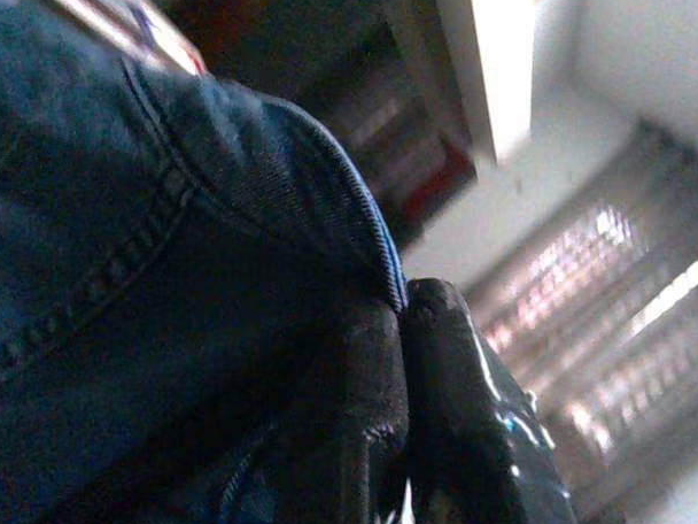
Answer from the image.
The surface at (x=312, y=198) sits 9 centimeters from the camera.
The surface at (x=458, y=367) has a depth from the camera of 7 centimeters.
The surface at (x=458, y=367) lies at a distance from the surface at (x=356, y=189) of about 4 centimeters.
The surface at (x=382, y=376) has a depth from the camera of 6 centimeters.
From the lens, the surface at (x=332, y=228) is about 9 centimeters away.
Relative to the camera, the surface at (x=152, y=278) sits at a depth of 11 centimeters.
